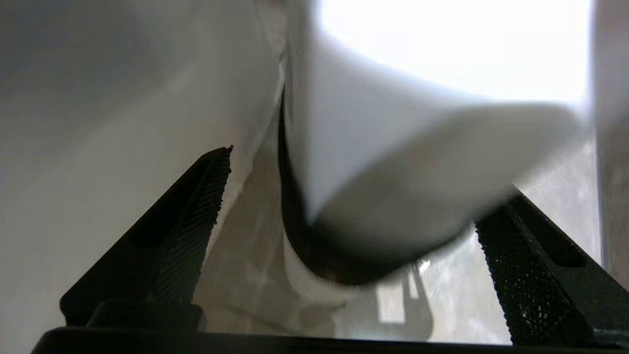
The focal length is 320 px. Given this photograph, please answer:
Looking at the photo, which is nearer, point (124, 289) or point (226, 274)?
point (124, 289)

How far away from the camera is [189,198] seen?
91mm

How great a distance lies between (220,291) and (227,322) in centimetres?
2.3

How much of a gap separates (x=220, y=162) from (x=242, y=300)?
162 mm

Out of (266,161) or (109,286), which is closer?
(109,286)

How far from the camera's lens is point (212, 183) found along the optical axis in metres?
0.10

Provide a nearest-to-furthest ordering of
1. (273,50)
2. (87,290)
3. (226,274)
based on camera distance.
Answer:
(87,290) → (226,274) → (273,50)

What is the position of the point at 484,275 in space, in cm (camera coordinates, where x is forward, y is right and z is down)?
(25.7, 13.8, 8.2)

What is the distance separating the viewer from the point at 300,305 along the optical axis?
238 mm

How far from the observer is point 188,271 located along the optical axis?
0.09m

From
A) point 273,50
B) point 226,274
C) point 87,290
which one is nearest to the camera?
point 87,290

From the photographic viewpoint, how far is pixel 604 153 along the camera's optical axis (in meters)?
0.30

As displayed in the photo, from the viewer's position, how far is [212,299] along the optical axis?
234 mm

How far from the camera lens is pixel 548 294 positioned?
0.235 feet

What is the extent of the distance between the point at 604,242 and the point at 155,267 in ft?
1.15

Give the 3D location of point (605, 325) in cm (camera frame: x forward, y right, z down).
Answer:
(6.1, 5.7, 3.0)

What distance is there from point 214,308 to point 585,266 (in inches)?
8.85

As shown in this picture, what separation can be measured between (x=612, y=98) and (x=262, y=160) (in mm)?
343

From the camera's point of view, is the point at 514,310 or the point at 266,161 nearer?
the point at 514,310

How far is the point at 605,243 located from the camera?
269 mm

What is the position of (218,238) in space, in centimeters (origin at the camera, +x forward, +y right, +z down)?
(25.2, -7.9, 5.0)

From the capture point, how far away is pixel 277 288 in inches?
9.51
